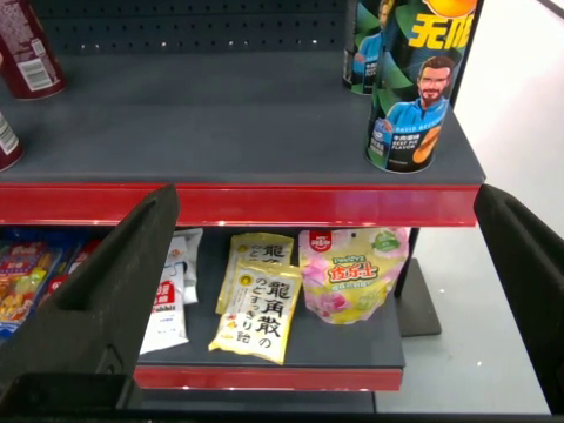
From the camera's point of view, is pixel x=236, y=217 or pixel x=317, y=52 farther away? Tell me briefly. pixel x=317, y=52
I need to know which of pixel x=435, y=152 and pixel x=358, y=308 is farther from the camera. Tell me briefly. Pixel x=358, y=308 sits farther back.
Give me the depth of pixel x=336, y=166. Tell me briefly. Estimated at 368 mm.
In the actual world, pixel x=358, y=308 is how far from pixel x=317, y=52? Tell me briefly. They're about 470 mm apart.
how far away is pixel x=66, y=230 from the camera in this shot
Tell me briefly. About 841 mm.
